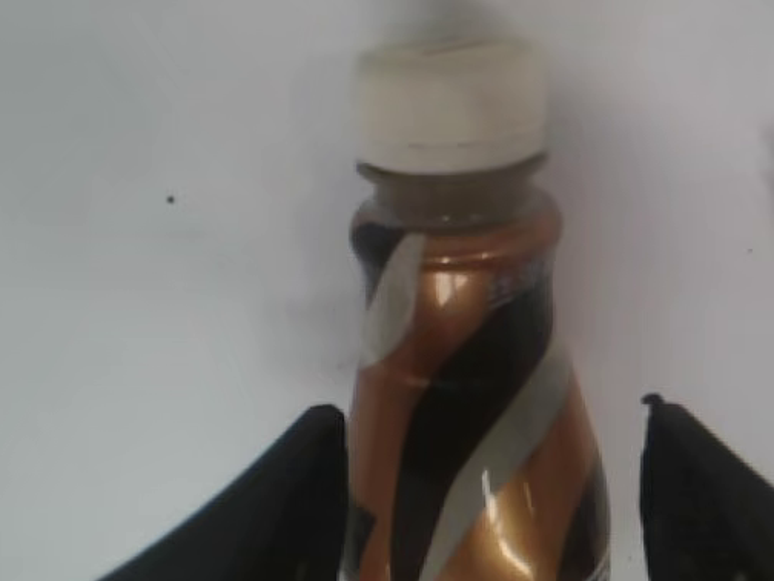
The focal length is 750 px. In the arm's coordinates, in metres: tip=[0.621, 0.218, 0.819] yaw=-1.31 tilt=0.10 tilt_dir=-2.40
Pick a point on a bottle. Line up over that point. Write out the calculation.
Bottle: pixel (476, 535)
Going straight down, the gripper lands at: (496, 435)
Error right in the picture ≈ -0.004 m
Error up in the picture ≈ -0.018 m
Picture right, in the arm's axes = (cos(yaw), sin(yaw)) = (cos(-1.31), sin(-1.31)) = (0.258, -0.966)
Picture up, in the arm's axes = (-sin(yaw), cos(yaw)) = (0.966, 0.258)
Move = error right · picture right + error up · picture up = -0.004 · (0.258, -0.966) + (-0.018) · (0.966, 0.258) = (-0.018, -0.001) m
Goal = tip + move = (0.621, 0.218) + (-0.018, -0.001) = (0.603, 0.217) m
Distance to move = √((-0.018)² + (-0.001)²) = 0.018 m
Lined up before the move (within 0.02 m)? 0.018 < 0.02, so yes
